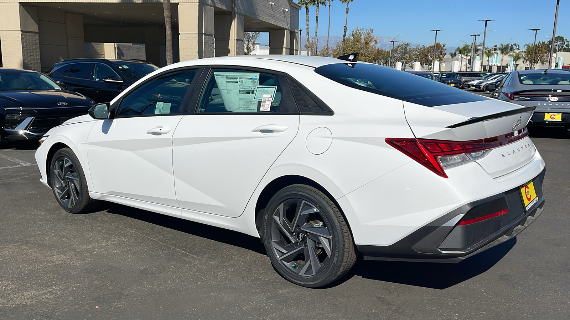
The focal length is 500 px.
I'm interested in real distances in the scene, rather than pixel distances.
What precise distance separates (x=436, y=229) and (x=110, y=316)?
205cm

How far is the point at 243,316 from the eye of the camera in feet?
10.3

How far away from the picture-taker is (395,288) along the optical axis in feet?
11.7

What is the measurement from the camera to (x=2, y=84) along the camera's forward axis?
33.0ft

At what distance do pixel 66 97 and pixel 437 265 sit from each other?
8.16 m

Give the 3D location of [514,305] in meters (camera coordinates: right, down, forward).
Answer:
(1.50, 0.95, 3.28)

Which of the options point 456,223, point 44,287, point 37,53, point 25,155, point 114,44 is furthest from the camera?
point 114,44

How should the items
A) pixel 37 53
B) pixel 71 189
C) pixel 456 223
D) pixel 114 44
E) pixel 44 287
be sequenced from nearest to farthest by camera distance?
pixel 456 223 → pixel 44 287 → pixel 71 189 → pixel 37 53 → pixel 114 44

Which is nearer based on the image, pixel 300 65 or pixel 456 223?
pixel 456 223

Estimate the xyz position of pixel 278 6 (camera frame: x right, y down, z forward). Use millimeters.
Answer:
(-480, -11846, 38844)

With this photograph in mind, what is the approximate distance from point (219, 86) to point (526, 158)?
2382 mm

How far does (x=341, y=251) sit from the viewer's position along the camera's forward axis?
3.25 m

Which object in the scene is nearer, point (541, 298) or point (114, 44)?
point (541, 298)

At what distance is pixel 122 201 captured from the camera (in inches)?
187

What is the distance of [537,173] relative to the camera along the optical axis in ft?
11.8

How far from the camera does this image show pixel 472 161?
119 inches

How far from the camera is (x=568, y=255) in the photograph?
4.15 metres

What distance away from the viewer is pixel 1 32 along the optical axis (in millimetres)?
26266

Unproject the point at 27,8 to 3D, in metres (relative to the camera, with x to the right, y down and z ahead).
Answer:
(-13.66, -8.10, 26.80)

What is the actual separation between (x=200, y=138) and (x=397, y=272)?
1.84 metres

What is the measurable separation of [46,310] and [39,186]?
3.73m

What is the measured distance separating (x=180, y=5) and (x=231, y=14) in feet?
16.9

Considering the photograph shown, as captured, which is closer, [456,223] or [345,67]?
[456,223]
